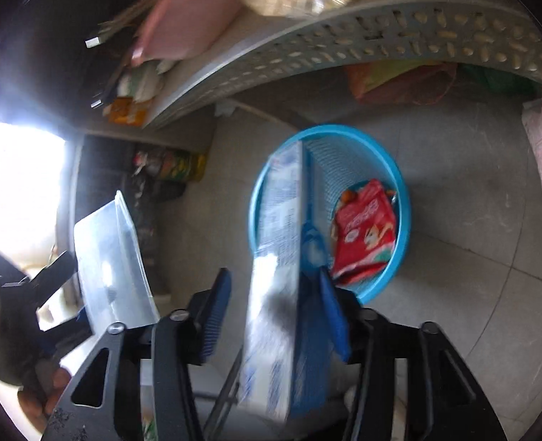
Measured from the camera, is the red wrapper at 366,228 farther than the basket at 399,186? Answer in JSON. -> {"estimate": true}
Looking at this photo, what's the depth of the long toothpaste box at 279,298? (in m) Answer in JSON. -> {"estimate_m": 0.097}
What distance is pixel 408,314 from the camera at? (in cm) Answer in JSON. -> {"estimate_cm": 34.4}
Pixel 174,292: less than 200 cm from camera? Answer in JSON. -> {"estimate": true}
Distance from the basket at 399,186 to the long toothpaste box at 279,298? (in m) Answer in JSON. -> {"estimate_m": 0.179}
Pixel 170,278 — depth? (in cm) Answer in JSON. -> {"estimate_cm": 133.0}
